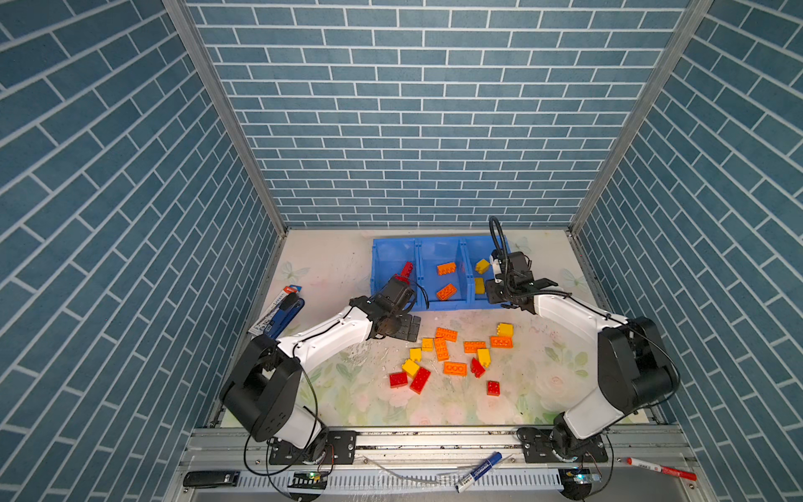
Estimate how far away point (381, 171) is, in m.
1.079
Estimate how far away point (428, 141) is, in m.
0.985
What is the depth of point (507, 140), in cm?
98.8
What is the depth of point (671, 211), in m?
0.808
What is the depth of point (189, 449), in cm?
76.2
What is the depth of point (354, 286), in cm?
106.4
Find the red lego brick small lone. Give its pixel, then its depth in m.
(492, 388), 0.836 m
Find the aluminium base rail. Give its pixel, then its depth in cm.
(391, 464), 73.9 cm
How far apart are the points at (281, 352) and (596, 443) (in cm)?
77.9
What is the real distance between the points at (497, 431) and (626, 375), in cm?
44.2
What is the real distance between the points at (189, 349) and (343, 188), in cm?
67.3
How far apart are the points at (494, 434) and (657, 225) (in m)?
0.724
